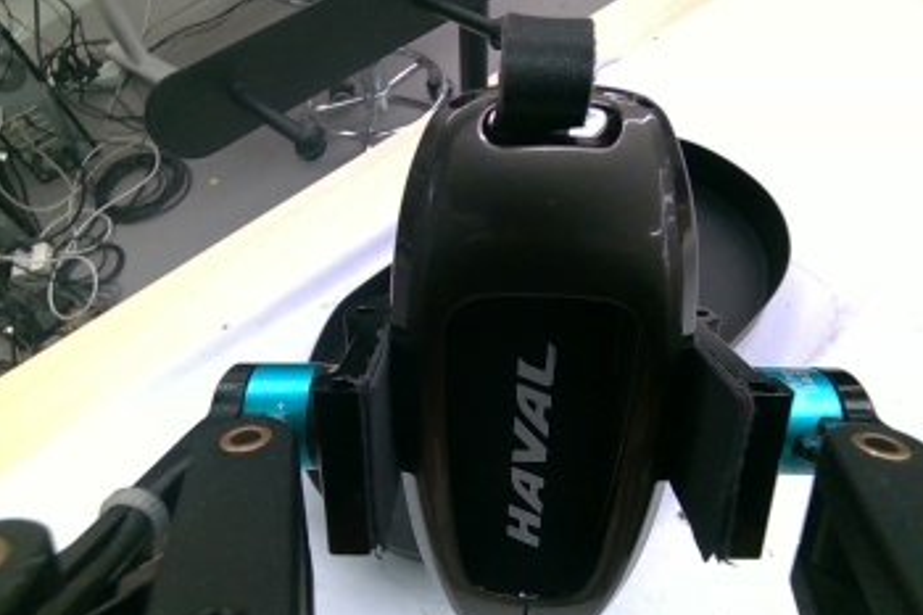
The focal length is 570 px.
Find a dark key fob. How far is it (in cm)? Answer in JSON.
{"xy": [544, 265], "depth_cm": 7.7}
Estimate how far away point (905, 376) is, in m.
0.30
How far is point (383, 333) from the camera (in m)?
0.09
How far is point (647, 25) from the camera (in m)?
0.50
